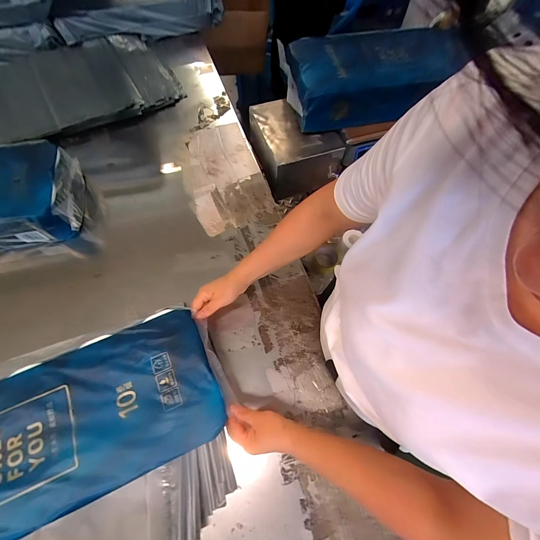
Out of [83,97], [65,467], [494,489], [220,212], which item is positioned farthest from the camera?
[83,97]

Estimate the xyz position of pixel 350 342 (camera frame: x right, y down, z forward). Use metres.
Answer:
(0.094, 0.086, 0.314)

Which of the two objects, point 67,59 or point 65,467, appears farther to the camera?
point 67,59

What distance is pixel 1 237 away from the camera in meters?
0.60

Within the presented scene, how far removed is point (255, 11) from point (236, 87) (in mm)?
693

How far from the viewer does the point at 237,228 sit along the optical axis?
2.272 feet

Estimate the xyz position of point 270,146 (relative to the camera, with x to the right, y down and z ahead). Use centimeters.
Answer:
(0.1, -33.2, 71.9)

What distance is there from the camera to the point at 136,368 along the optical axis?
443 millimetres

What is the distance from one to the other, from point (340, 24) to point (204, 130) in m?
1.84

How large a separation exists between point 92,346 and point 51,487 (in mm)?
191

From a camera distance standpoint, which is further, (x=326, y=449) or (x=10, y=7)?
(x=10, y=7)

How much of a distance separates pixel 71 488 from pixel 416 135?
1.983 feet

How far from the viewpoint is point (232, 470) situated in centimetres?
48.7

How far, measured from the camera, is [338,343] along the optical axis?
421mm

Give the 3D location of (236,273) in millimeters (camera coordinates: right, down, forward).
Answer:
(-62, 7, 494)

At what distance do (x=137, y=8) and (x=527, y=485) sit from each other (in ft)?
4.43

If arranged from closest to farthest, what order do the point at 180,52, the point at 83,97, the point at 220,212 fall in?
1. the point at 220,212
2. the point at 83,97
3. the point at 180,52

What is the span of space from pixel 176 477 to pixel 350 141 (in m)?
0.85

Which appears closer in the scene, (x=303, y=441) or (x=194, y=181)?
(x=303, y=441)

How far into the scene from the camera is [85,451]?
0.39m

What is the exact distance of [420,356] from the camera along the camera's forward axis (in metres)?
0.24

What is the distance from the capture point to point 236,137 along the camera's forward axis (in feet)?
2.64

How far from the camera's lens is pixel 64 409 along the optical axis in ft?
1.37
